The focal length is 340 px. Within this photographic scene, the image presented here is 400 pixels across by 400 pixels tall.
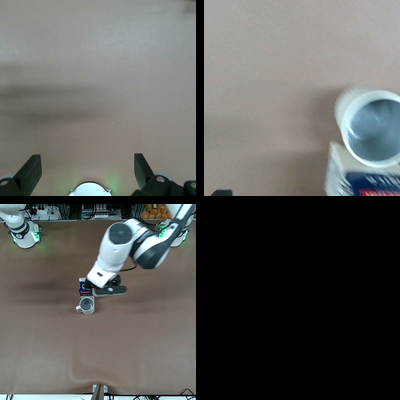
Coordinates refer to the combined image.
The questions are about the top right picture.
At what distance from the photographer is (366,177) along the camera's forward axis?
0.352 metres

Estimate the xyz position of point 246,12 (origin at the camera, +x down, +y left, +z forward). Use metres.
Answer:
(-0.107, 0.068, 0.439)

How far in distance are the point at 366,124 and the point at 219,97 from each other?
194 millimetres

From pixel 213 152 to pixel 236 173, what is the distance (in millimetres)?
41

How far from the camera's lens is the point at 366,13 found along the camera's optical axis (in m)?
0.440

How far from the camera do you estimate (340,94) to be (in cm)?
45.8

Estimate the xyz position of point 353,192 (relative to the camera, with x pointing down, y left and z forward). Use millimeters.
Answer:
(89, -49, 325)

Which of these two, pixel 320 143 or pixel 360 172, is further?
pixel 320 143

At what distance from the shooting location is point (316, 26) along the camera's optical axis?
1.451 feet

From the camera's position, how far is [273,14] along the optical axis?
439 millimetres

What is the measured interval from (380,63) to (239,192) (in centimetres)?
25.4

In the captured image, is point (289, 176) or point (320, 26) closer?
point (320, 26)

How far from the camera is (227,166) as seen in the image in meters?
0.471

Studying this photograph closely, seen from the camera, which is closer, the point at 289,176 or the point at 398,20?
the point at 398,20

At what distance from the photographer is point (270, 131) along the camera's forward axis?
464 mm

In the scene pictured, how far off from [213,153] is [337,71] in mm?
192

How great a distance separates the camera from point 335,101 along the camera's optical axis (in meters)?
0.459
